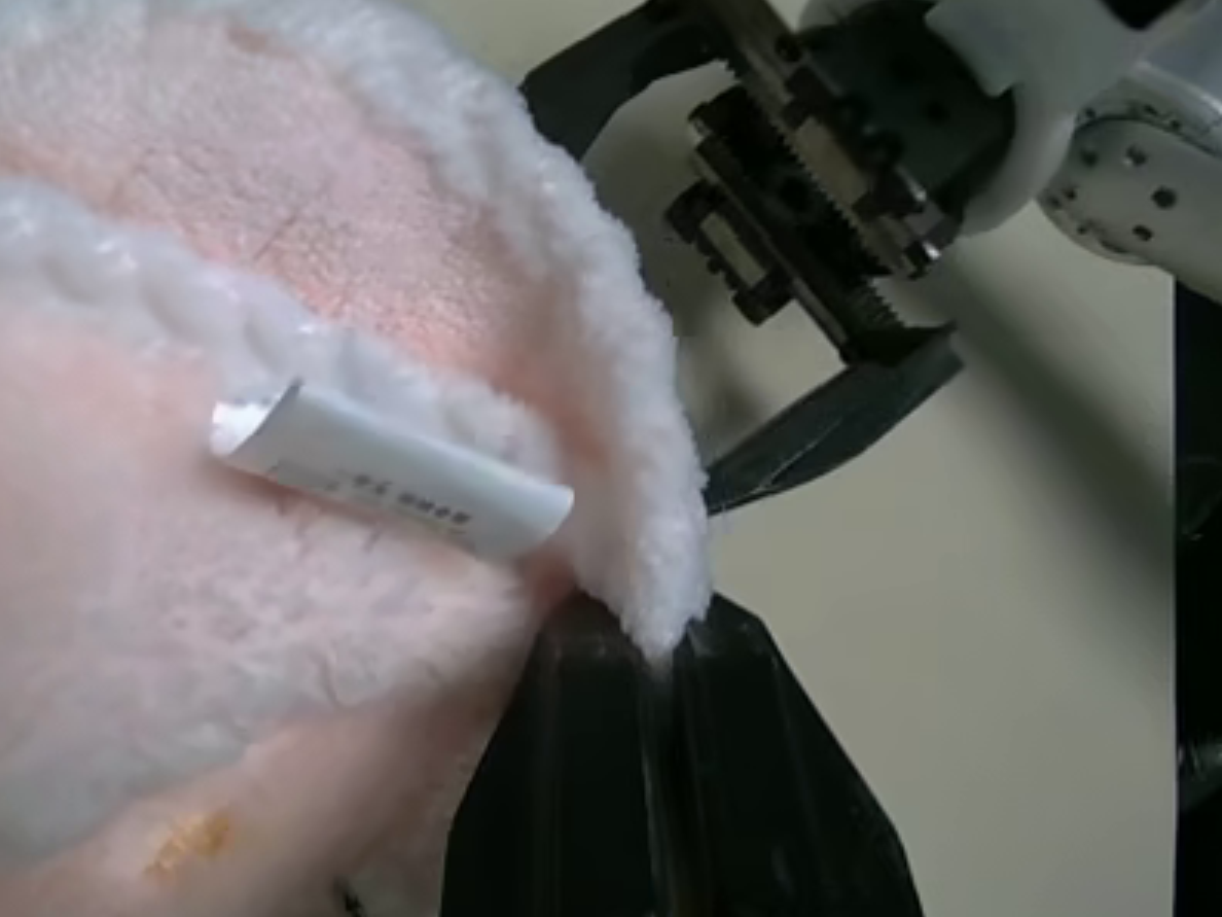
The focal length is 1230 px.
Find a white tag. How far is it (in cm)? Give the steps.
Pixel: (310, 439)
Endpoints: (218, 407), (555, 527)
Size in the image = √((555 - 218)² + (527 - 407)²) = 358 px
Physical size ≈ 3.4 cm
Distance = focal length × physical size / size in the image = 1230 × 3.4 / 358 = 11.7 cm
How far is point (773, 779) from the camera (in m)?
0.089
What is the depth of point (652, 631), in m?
0.108
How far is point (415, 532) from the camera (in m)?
0.120
